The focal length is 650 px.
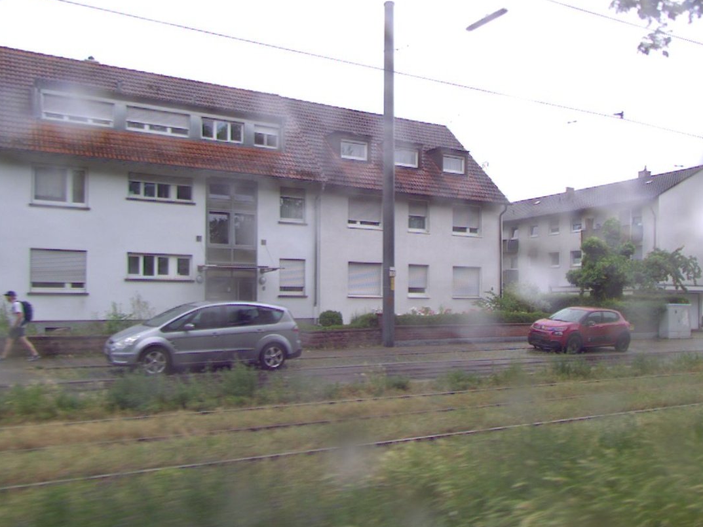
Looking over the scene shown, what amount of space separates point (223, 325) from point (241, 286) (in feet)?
38.6

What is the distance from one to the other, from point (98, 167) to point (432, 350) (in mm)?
13097

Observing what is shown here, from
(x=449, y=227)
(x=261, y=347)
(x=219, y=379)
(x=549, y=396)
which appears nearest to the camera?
(x=549, y=396)

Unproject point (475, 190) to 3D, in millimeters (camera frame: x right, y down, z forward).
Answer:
(5913, -3361, 30988)

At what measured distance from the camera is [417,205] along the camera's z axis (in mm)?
29729

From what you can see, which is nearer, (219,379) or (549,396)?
(549,396)

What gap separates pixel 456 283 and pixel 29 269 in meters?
18.1

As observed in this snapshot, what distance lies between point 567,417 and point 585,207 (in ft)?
155

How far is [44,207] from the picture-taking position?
2189 centimetres

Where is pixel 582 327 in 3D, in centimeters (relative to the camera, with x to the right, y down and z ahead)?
(790, 211, 2193)

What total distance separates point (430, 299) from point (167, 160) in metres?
13.1

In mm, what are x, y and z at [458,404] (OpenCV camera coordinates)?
(1531, 1960, 9191)

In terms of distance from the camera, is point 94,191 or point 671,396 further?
point 94,191

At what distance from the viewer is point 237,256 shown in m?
25.1

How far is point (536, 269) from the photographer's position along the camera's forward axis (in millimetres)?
57060

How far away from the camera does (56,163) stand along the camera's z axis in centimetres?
2228

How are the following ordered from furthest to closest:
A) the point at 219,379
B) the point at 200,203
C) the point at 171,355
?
1. the point at 200,203
2. the point at 171,355
3. the point at 219,379

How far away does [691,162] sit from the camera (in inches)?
1980

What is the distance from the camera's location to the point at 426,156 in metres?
31.8

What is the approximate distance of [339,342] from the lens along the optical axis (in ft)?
70.7

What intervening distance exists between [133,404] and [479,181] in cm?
2493

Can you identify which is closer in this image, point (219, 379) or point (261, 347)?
point (219, 379)

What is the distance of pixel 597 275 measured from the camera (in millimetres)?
30556
